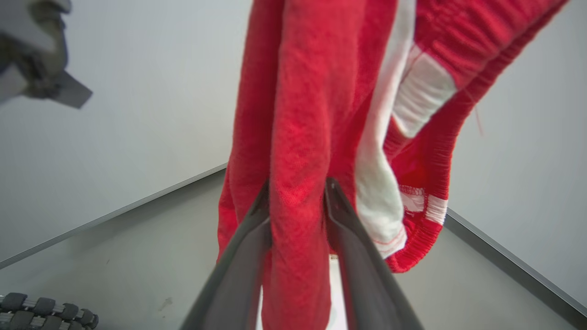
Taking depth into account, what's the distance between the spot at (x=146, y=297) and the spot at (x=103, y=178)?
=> 0.25 m.
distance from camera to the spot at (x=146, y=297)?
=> 0.44 m.
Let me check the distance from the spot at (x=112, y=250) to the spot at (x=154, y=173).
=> 0.20 m.
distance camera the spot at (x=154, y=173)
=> 0.50 m.
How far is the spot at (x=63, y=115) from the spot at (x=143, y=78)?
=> 0.13 m.
